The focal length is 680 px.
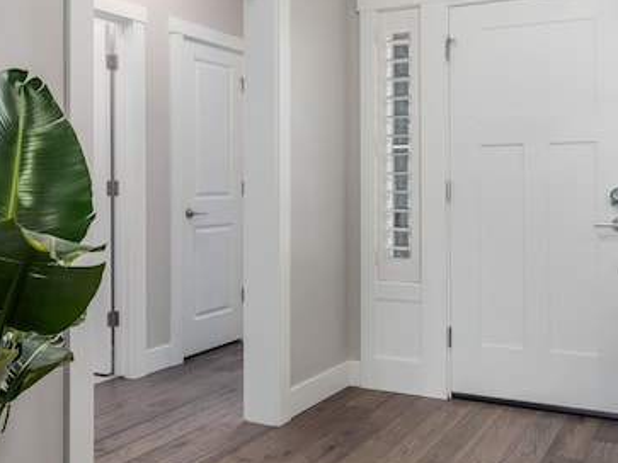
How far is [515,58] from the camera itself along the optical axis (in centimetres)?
327

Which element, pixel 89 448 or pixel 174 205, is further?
pixel 174 205

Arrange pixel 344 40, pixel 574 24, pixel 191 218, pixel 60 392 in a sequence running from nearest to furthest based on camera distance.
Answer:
1. pixel 60 392
2. pixel 574 24
3. pixel 344 40
4. pixel 191 218

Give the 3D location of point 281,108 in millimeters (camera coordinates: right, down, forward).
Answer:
(-124, -588, 3231)

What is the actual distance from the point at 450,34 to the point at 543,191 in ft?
3.15

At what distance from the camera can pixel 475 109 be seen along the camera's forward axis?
3389 mm

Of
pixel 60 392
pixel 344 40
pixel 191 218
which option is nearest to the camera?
pixel 60 392

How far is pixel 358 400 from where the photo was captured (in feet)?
11.7

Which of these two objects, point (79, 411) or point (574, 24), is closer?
point (79, 411)

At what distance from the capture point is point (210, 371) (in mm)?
4229

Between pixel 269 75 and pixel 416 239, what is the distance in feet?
3.80

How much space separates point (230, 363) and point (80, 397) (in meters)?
2.18

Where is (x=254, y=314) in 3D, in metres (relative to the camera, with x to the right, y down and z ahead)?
(-0.25, 0.39, 3.30)

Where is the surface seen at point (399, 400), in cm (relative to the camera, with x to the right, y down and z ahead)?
(48, 88, 355)

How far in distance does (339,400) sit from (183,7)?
2.60 meters

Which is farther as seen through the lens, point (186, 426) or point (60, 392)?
point (186, 426)

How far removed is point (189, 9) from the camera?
440 centimetres

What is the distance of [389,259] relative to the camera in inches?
146

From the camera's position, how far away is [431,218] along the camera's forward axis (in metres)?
3.53

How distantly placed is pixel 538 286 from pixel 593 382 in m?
0.52

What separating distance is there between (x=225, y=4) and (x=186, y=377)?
2487mm

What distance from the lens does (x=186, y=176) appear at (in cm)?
446

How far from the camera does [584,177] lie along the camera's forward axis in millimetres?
3115
